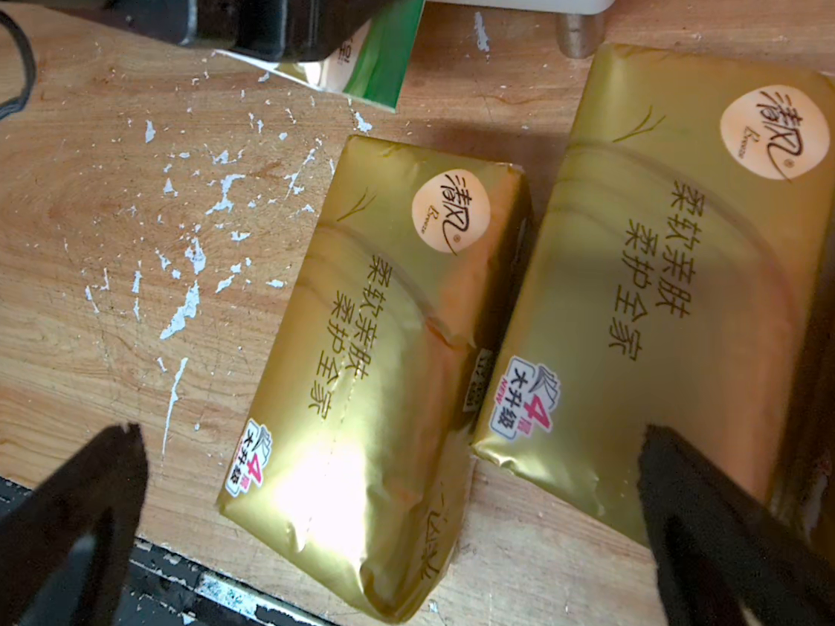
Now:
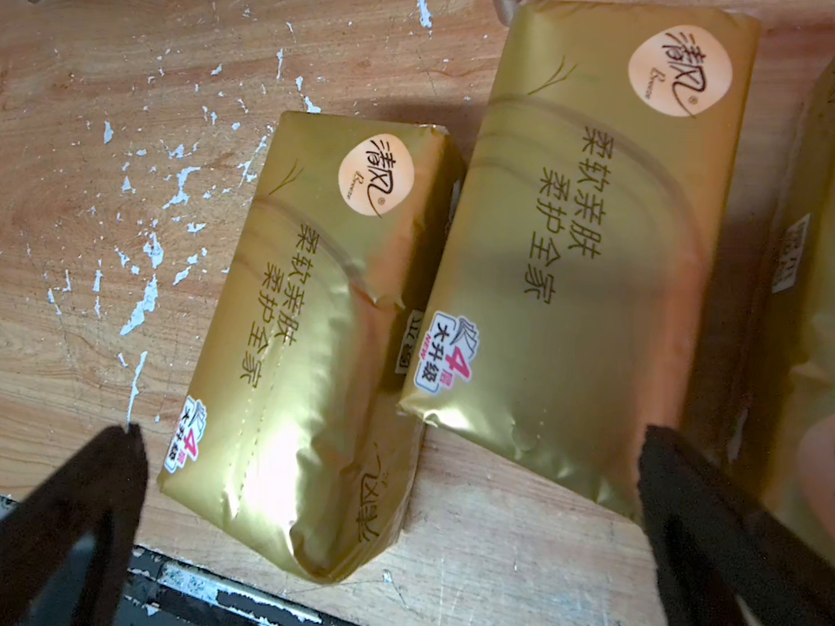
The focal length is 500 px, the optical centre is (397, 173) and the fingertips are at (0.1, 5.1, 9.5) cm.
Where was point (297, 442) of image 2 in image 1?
[368, 477]
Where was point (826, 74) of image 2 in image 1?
out of view
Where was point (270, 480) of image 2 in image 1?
[339, 515]
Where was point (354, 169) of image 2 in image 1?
[428, 203]
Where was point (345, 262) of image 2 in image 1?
[418, 298]
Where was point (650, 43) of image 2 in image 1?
[743, 100]
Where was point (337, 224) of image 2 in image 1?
[410, 258]
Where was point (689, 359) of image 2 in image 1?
[780, 429]
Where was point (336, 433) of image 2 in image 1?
[406, 470]
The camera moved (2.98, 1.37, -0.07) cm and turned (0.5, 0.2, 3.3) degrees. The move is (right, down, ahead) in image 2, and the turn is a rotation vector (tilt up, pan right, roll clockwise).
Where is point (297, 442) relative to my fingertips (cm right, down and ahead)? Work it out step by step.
Same point in image 1: (368, 477)
Lens distortion: small
With the camera's turn undone = (368, 477) rotated by (-0.5, -0.2, -3.3) degrees = (384, 484)
Shift in x = 384 − 297 = 87 px
Pixels from centre = 384 − 397 = -13 px
Depth = (focal length × move right − pixels from centre × move ahead) / shift = (500 × 2.98 − (-13) × (-0.07)) / 87 = (1490 − 0.91) / 87 = 1489.09 / 87 = 17.1 cm
Right of the camera ≈ -3.4 cm
Down from the camera ≈ 8.6 cm
From the fingertips = (right, down, depth) − fingertips = (-3.4, 8.6, 17.1) − (0.1, 5.1, 9.5) = (-3.5, 3.5, 7.6) cm
Between the fingers? no
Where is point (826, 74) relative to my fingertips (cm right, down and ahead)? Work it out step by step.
Same point in image 1: out of view, so can't triangulate
Estimated depth ≈ 18.7 cm
Right of the camera ≈ 16.1 cm
Down from the camera ≈ -3.4 cm
From the fingertips = (right, down, depth) − fingertips = (16.1, -3.4, 18.7) − (0.1, 5.1, 9.5) = (16.0, -8.5, 9.2) cm
Between the fingers? no
